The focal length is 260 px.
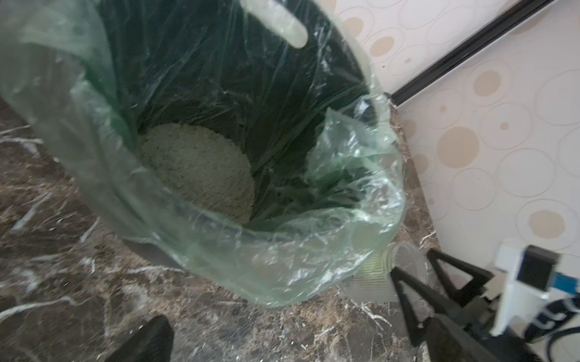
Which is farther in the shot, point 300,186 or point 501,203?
point 501,203

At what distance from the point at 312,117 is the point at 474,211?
0.618 m

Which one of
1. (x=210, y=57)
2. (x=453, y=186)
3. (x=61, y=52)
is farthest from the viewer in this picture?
(x=453, y=186)

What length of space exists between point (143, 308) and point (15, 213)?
0.152 metres

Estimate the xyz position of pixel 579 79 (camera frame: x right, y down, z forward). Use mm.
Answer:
(587, -193, 502)

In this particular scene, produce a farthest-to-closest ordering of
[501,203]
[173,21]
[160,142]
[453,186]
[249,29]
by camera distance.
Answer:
[453,186], [501,203], [160,142], [249,29], [173,21]

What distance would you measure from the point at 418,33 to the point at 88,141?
697mm

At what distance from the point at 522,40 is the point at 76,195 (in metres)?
0.882

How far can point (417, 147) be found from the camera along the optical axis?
774 millimetres

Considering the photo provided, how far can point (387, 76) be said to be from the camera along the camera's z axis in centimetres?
72.8

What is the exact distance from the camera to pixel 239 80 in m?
0.284

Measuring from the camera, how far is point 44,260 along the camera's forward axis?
0.263 m

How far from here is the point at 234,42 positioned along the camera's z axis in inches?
9.42

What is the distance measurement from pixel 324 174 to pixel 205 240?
113 mm

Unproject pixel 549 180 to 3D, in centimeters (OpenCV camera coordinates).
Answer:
(56.3, -0.1, 53.6)

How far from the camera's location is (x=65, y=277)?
10.49 inches

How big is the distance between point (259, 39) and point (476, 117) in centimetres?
65.7

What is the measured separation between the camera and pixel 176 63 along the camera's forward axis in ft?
0.803

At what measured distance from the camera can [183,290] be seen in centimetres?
31.8

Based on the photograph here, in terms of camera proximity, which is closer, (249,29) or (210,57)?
(249,29)

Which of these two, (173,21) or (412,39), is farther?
(412,39)

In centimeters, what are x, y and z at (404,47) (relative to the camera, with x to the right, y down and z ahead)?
(28.6, -31.2, 63.7)

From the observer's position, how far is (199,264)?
12.2 centimetres
